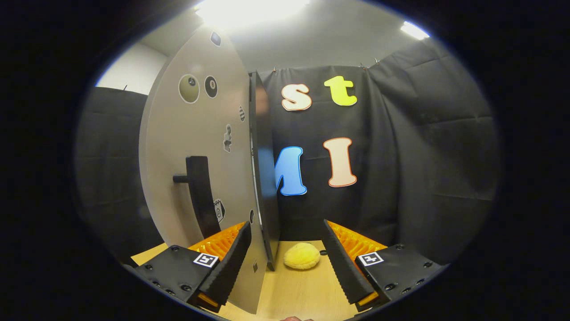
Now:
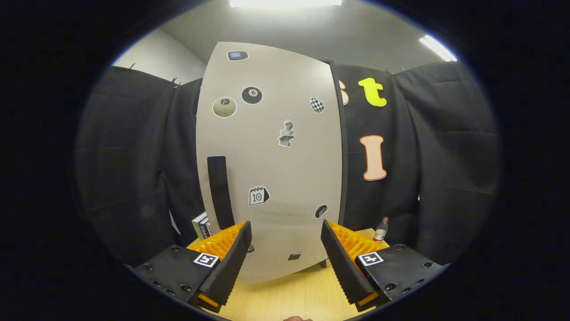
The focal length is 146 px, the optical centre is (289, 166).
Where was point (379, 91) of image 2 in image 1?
[348, 88]
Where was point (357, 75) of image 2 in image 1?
[324, 75]
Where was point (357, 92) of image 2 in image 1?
[323, 93]
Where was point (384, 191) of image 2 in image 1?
[359, 199]
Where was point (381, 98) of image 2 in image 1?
[351, 96]
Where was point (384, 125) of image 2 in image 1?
[355, 126]
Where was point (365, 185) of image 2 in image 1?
[331, 192]
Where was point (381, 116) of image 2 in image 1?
[351, 116]
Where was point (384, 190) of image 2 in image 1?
[359, 197]
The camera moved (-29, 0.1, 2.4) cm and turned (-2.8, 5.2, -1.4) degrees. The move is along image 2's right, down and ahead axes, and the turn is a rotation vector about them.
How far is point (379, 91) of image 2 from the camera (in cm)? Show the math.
Match in image 1: (348, 88)
Lens distortion: too large to triangulate
Estimated depth ≈ 72.7 cm
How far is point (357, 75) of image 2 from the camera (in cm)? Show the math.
Match in image 1: (324, 75)
Lens distortion: too large to triangulate
Estimated depth ≈ 73.3 cm
